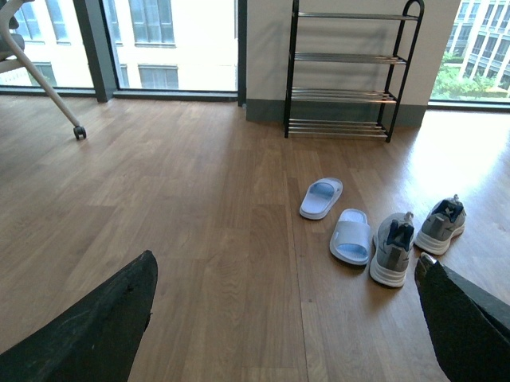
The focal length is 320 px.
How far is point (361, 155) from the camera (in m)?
1.33
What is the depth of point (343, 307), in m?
0.69
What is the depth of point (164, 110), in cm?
181.3
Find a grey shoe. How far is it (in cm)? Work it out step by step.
Position in the image: (445, 223)
Endpoints: (422, 248), (461, 204)
Span in pixels = √((461 − 422)² + (248 − 204)²) = 59 px
Actual span ≈ 15.3 cm
Distance from the camera = focal length × actual span ÷ span in pixels = 320 × 15.3 ÷ 59 = 83.0 cm
